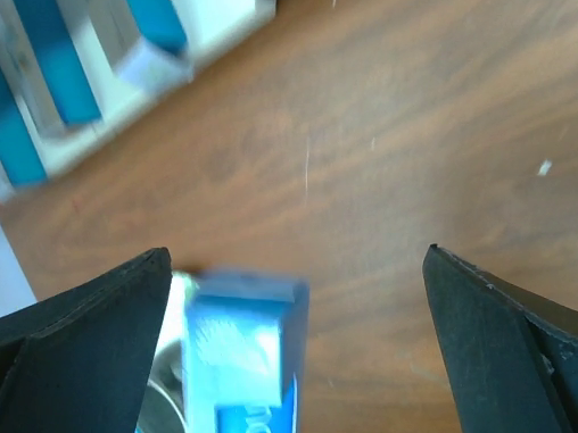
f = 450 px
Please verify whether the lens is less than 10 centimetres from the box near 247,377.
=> No
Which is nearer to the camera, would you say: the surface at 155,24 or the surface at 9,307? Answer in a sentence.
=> It's the surface at 155,24.
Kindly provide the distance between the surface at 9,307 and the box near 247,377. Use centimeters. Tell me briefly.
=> 68.9 centimetres
